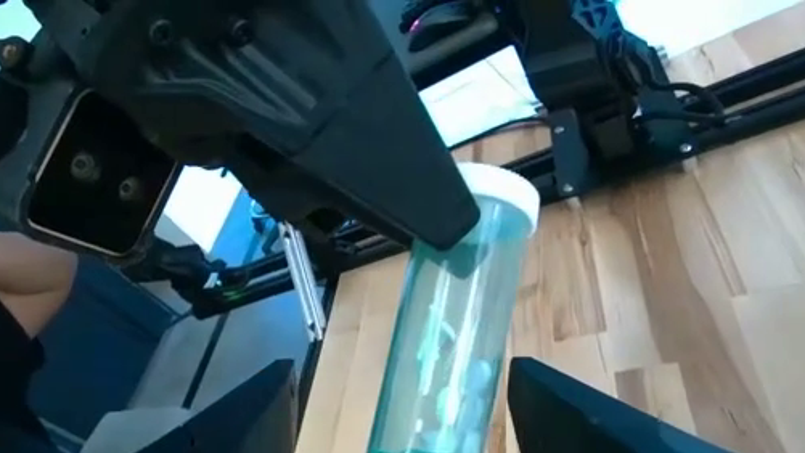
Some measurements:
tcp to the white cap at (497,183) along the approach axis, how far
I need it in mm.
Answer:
20 mm
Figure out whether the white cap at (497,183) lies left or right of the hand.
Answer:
right
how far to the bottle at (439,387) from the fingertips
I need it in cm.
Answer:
0.6 cm
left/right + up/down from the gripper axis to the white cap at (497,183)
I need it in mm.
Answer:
19 mm right; 37 mm up
